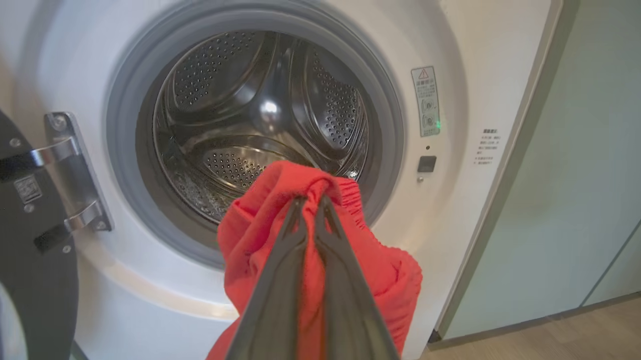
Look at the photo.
Give me the difference in range between the point at 197,111 and the point at 431,152, the first being farther. Tell me briefly.
Roughly 25 centimeters.
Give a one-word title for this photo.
Laundry
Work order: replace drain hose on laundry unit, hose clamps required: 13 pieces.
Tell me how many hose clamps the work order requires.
The work order requires 13 hose clamps.
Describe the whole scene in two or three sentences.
A gripper holds a piece of red fabric in front of an open white front-loading washing machine. The shiny metal drum inside looks empty, and the door is swung open to the left. To the right there is a pale greenish panel above a strip of wood-look floor.
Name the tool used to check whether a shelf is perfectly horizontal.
A spirit level is used to check whether a shelf is perfectly horizontal.
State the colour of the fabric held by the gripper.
The fabric held by the gripper is red.
